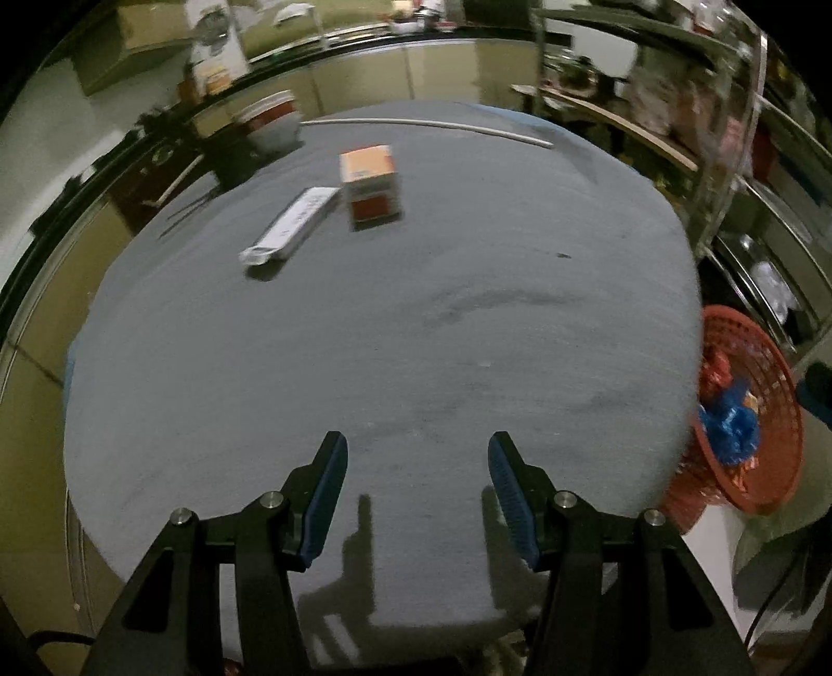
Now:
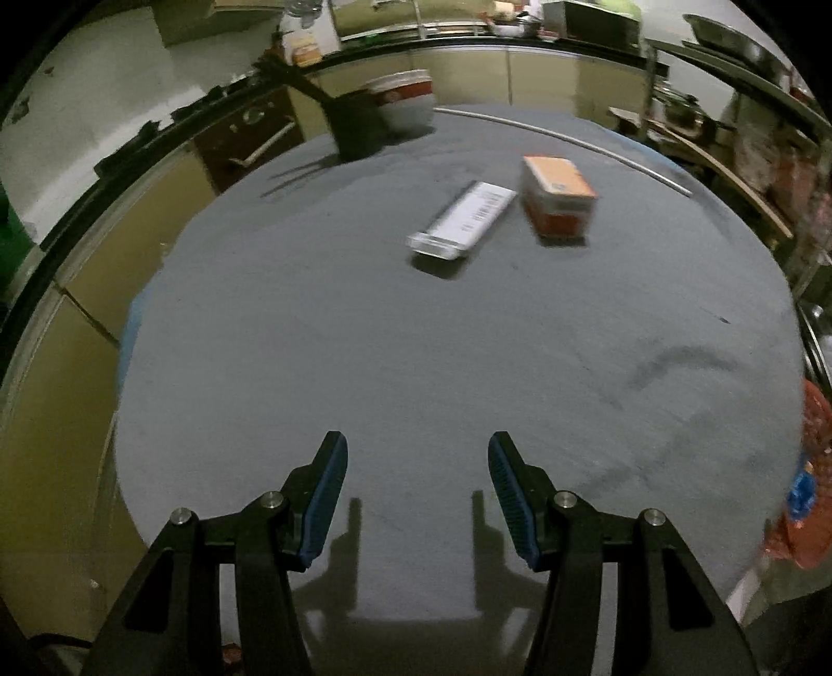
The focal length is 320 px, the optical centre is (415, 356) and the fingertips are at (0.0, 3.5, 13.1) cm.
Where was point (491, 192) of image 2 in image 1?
[316, 194]
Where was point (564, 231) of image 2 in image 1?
[377, 212]
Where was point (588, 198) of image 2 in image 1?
[387, 176]
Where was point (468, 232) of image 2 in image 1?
[285, 236]
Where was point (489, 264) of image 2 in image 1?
[303, 259]
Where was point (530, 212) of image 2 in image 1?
[348, 204]
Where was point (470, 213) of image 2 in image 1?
[291, 219]
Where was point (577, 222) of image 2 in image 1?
[386, 201]
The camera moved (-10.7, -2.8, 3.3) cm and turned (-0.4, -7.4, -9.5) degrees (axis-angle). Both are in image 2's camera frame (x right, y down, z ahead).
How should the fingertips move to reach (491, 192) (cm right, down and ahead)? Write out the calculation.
Same point in image 1: (316, 194)
Lens distortion: too large to triangulate
Estimated depth ≈ 26.7 cm
Right of the camera ≈ 7.2 cm
Down from the camera ≈ -15.5 cm
Offset = (right, down, depth) − fingertips = (7.2, -15.5, 26.7) − (0.0, 3.5, 13.1) = (7.2, -19.0, 13.6) cm
Between the fingers? no
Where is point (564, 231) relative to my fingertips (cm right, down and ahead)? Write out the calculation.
Same point in image 1: (377, 212)
Lens distortion: too large to triangulate
Estimated depth ≈ 23.7 cm
Right of the camera ≈ 12.8 cm
Down from the camera ≈ -10.7 cm
Offset = (right, down, depth) − fingertips = (12.8, -10.7, 23.7) − (0.0, 3.5, 13.1) = (12.8, -14.2, 10.6) cm
Between the fingers? no
